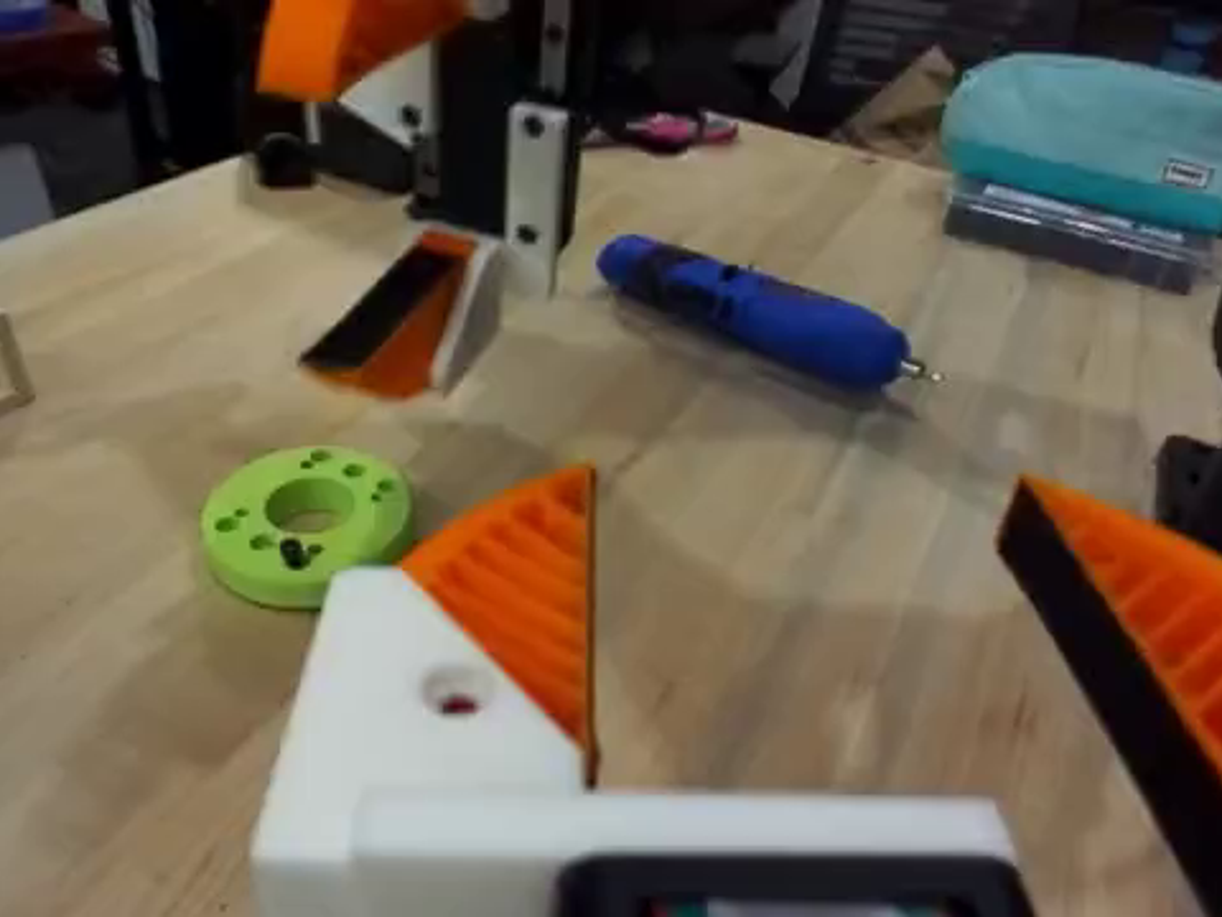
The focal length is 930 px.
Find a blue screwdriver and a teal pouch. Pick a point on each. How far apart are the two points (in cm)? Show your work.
Blue screwdriver: at (815, 332), depth ~ 53.5 cm
Teal pouch: at (1126, 138), depth ~ 73.6 cm
Offset across the image ~ 35.1 cm
Depth offset = 73.6 - 53.5 = 20.1 cm
Straight-line distance = sqrt(offset across the image**2 + depth offset**2) = sqrt(35.1**2 + 20.1**2) = 40.4 cm
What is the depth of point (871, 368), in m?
0.525
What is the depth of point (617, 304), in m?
0.613
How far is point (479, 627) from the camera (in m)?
0.175
